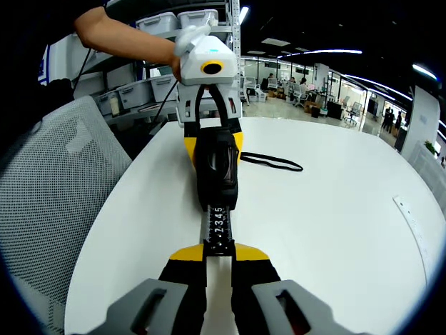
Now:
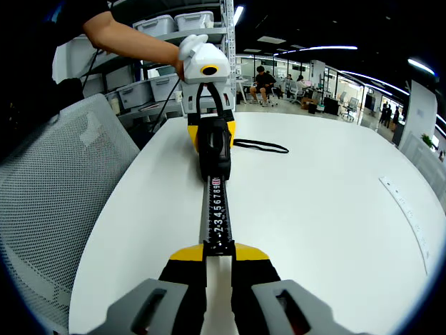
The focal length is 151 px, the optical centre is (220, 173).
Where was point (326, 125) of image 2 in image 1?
[335, 134]
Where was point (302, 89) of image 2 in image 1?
[306, 93]
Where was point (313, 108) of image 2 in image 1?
[316, 112]
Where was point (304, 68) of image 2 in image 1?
[307, 72]
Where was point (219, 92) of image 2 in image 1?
[223, 96]
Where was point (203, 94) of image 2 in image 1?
[205, 96]
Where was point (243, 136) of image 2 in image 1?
[249, 148]
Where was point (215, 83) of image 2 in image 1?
[219, 85]
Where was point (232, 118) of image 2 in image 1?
[239, 129]
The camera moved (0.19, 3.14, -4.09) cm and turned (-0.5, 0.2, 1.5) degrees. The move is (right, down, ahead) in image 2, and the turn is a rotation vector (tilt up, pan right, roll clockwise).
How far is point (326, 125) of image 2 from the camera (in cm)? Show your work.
Same point in image 1: (335, 134)
Lens distortion: too large to triangulate
Depth by eye ≈ 47.0 cm
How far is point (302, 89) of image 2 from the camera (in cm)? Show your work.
Same point in image 1: (306, 93)
Lens distortion: too large to triangulate
Depth by eye ≈ 378.5 cm
